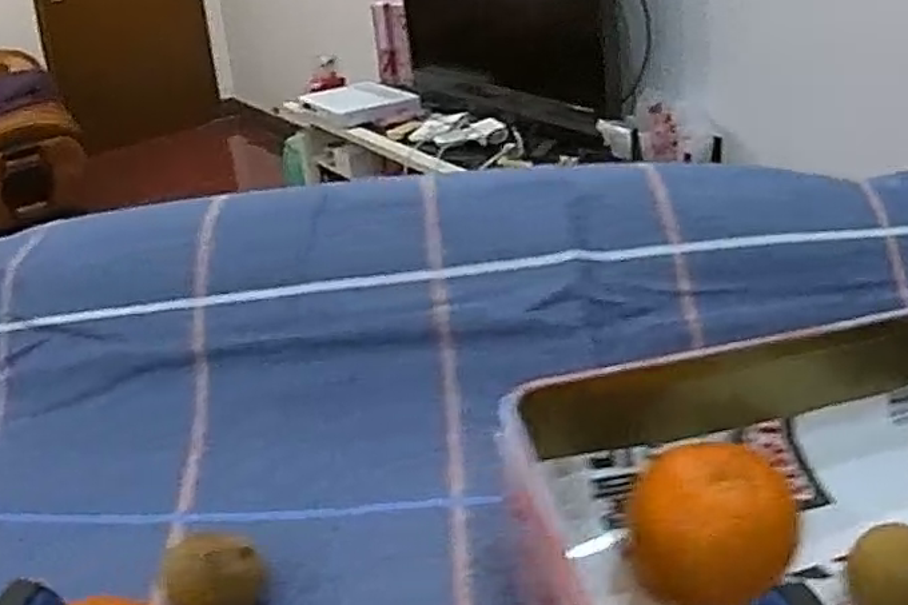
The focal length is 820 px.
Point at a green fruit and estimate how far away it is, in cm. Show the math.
Location: (210, 574)
Edges: (162, 568), (264, 590)
Size in the image = √((264 - 162)² + (590 - 568)²) = 104 px
Actual size ≈ 2.8 cm
Distance from the camera = focal length × actual size / size in the image = 820 × 2.8 / 104 = 22.1 cm
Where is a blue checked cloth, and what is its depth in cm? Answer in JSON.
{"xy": [298, 369], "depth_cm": 29.1}
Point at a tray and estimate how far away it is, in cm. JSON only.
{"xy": [855, 412], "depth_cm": 24.7}
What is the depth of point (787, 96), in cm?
125.3
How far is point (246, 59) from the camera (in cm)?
385.3
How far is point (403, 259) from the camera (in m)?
0.300
